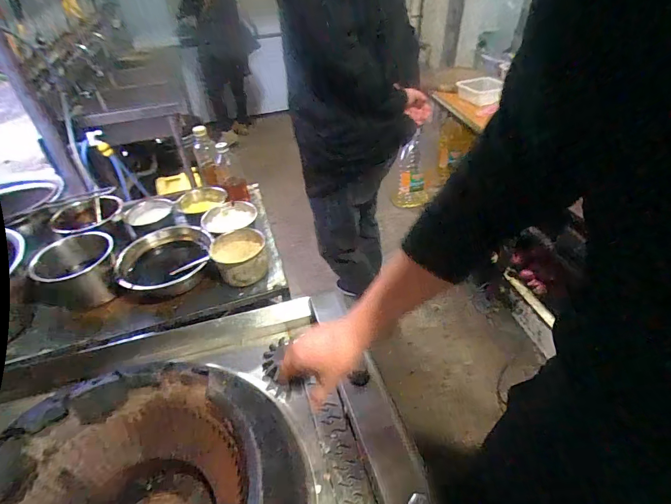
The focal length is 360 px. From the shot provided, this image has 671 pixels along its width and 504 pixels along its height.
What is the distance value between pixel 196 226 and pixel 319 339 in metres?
0.547

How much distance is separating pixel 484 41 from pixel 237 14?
1.592 metres

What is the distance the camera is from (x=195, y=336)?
737 millimetres

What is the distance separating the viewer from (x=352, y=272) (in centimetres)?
142.4

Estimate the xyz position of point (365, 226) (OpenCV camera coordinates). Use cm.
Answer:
(11.0, -9.6, 133.4)

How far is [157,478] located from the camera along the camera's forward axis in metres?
0.623

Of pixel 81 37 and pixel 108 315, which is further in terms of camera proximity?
pixel 81 37

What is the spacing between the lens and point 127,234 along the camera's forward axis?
0.898 metres

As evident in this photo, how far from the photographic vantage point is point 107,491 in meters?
0.585

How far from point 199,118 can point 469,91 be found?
1.853 meters

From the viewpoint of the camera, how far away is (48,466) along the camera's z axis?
0.537 meters

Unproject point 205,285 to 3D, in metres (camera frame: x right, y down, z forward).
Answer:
(-0.288, 0.074, 0.803)

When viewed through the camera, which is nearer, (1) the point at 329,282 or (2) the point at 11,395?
(2) the point at 11,395

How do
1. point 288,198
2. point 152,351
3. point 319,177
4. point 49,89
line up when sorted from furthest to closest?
1. point 288,198
2. point 49,89
3. point 319,177
4. point 152,351

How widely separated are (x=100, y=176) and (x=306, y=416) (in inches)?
63.54

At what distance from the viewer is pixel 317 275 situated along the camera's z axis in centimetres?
181.2

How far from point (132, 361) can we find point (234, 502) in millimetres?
336

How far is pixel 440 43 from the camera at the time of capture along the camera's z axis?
2.405 meters

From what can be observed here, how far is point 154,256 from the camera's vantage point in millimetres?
837

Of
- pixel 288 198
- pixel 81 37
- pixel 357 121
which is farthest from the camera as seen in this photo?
pixel 288 198

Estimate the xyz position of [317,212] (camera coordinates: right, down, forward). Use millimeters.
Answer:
(-64, -136, 1242)

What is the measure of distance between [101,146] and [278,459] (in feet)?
5.176

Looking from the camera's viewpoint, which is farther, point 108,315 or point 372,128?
point 372,128
